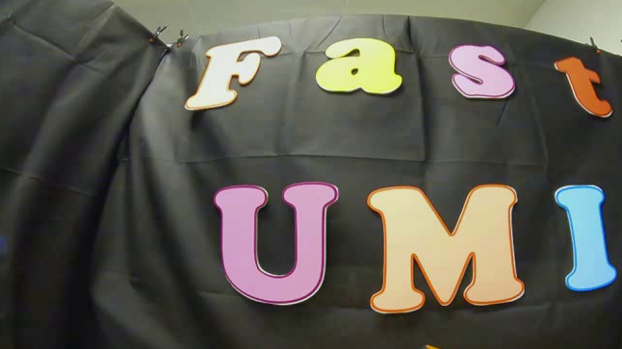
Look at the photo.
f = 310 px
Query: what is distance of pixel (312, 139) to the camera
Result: Maybe 0.542 m.
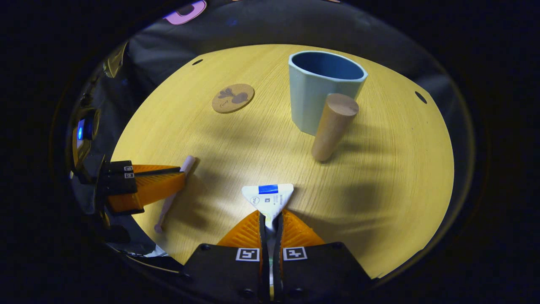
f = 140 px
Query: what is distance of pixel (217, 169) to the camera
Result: Maybe 0.171 m.
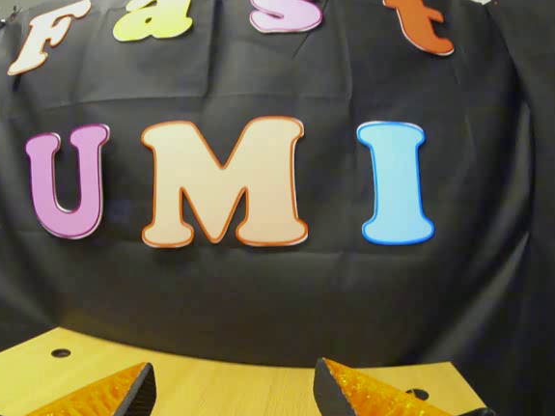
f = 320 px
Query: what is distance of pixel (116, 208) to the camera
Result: Maybe 0.684 m.
